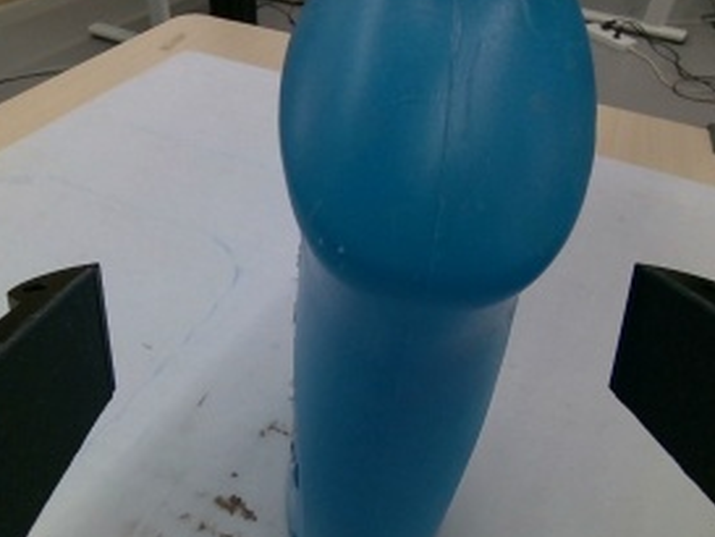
(1) Check whether the distance from the camera to the bottle @ (425, 278) is below 4.6 cm. Format: JSON
Solution: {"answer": false}
(2) How far away does pixel (441, 326) sit from the point where this was shot? Report lengths in cm. Format: JSON
Solution: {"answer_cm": 9.5}
(3) Between the bottle @ (425, 278) and pixel (53, 208), how far is it? Report lengths in cm. Format: JSON
Solution: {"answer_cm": 29.9}
(4) Of the two, pixel (53, 208) and pixel (239, 145), which is closest to the camera? Format: JSON
Solution: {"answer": "pixel (53, 208)"}
(5) How far is pixel (349, 24) from where the picture was taken? Report lengths in cm. Format: JSON
Solution: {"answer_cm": 8.7}
(6) Does pixel (179, 464) lie farther from the camera than pixel (32, 493)? Format: JSON
Solution: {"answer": true}
(7) How far is pixel (705, 428) from where the picture was taken? Report lengths in cm. Format: JSON
Solution: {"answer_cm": 8.4}
